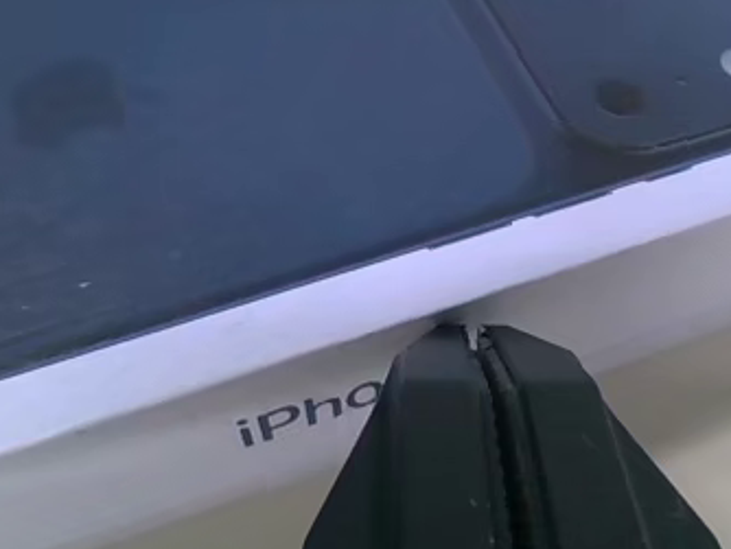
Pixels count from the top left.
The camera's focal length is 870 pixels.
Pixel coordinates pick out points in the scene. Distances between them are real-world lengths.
The straight-line distance between point (686, 440) and point (33, 112) is 10.6 centimetres.
As far as I can tell, point (82, 547) is 12.1 centimetres from the camera.
Comparing point (686, 440) and point (95, 246), the more distant object is point (686, 440).
Along the camera's viewing axis, point (602, 156) is 10.3 centimetres out.
As the crow flies, point (602, 493) to point (12, 272) is 6.6 centimetres.
